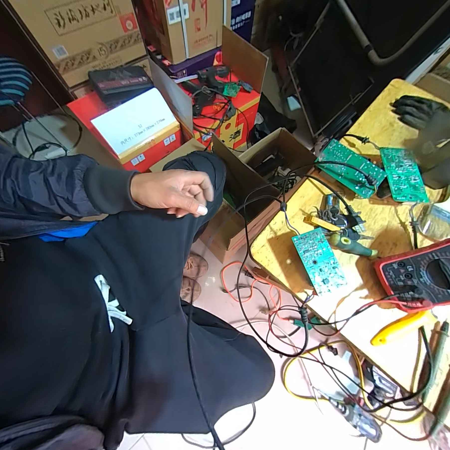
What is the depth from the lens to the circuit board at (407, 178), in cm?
38.6
